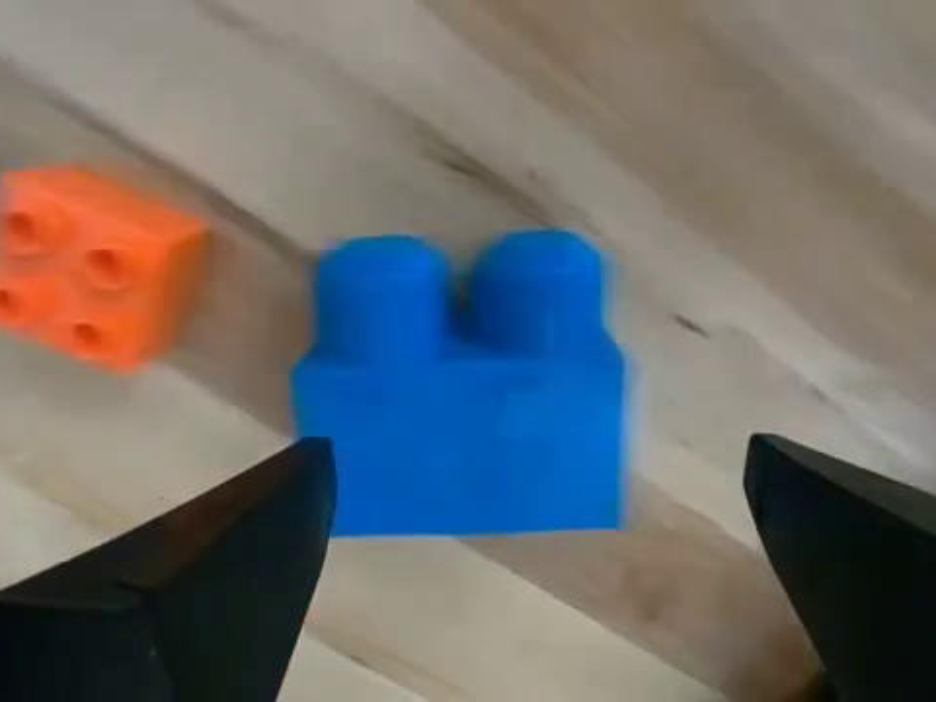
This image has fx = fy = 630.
Checking: how far is the blue block at column 461, row 412 from my camera right now?
1: 2.0 cm 2: 12.5 cm 3: 6.8 cm 4: 3.7 cm
2
Estimate the sideways and vertical offset of the blue block at column 461, row 412 from the gripper's line of sight. Measure in centimeters.
1.6 cm left, then 0.0 cm up.
